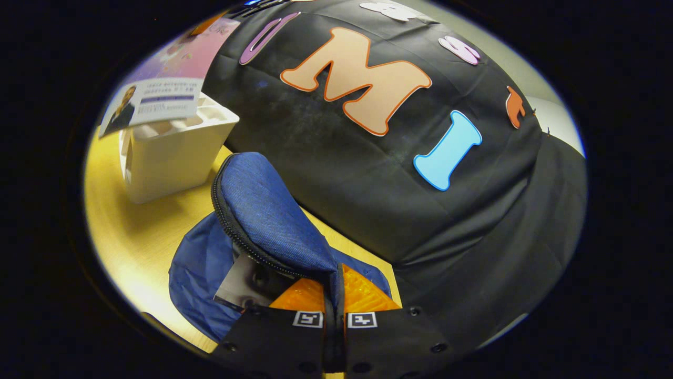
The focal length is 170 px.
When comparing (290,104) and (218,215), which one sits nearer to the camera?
(218,215)

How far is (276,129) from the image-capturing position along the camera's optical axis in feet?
1.52

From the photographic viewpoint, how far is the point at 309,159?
488mm

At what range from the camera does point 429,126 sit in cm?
40.1

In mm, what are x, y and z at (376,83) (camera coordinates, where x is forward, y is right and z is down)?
(350, 104, -334)

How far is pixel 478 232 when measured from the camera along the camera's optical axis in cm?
51.4

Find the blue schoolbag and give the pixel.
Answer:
(200, 274)

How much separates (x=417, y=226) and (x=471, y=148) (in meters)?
0.36

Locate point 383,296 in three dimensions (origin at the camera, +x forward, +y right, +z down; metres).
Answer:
(0.085, 0.029, 0.073)

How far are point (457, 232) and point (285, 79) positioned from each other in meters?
0.85

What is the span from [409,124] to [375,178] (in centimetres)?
20.9

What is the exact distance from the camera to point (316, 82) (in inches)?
14.68

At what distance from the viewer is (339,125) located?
1.420ft

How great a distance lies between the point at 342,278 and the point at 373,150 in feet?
1.35

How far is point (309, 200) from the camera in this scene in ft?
1.78

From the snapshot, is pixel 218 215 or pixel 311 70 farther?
pixel 311 70

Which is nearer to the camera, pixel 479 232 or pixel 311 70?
pixel 311 70

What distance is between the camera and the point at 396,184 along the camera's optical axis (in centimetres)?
48.4
